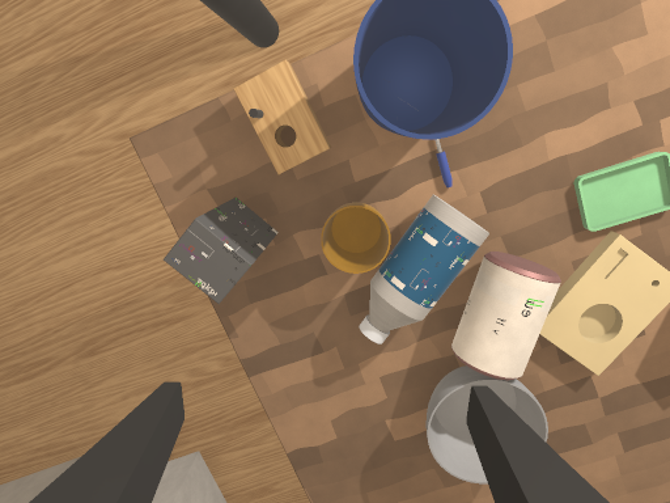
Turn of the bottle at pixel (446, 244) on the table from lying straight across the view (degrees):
56°
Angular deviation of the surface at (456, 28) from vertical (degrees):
1°
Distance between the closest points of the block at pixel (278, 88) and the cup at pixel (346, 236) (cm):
5.4 centimetres
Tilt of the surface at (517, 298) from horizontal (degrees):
13°
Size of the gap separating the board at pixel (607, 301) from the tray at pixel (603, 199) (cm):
0.8 centimetres
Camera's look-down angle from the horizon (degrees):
76°
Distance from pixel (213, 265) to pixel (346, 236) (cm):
16.2 centimetres
